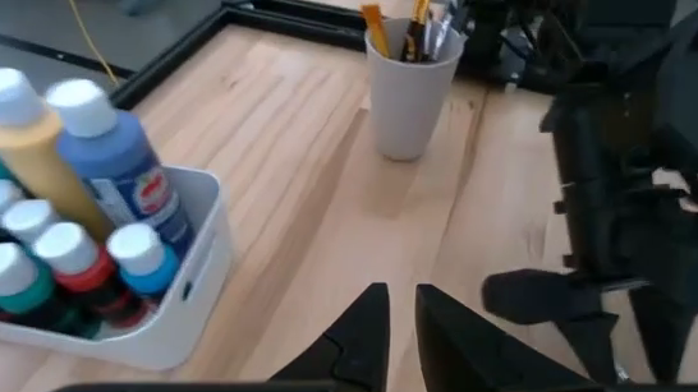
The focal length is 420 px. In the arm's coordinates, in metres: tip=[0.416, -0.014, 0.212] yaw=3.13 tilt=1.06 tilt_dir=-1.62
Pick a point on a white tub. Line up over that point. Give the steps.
White tub: pixel (173, 300)
Where the gripper would land: below the picture
Error right in the picture ~ -0.124 m
Error up in the picture ~ 0.081 m
Picture right, in the arm's axes = (cos(yaw), sin(yaw)) = (cos(3.13), sin(3.13)) = (-1.000, 0.012)
Picture up, in the arm's axes = (-sin(yaw), cos(yaw)) = (-0.012, -1.000)
Move = error right * picture right + error up * picture up = -0.124 * (-1.000, 0.012) + 0.081 * (-0.012, -1.000) = (0.123, -0.082) m
New position = tip + move = (0.416, -0.014) + (0.123, -0.082) = (0.539, -0.096) m
Distance to move = sqrt(0.123**2 + (-0.082)**2) = 0.148 m
Lined up already (within 0.02 m)? 0.148 >= 0.02, so no
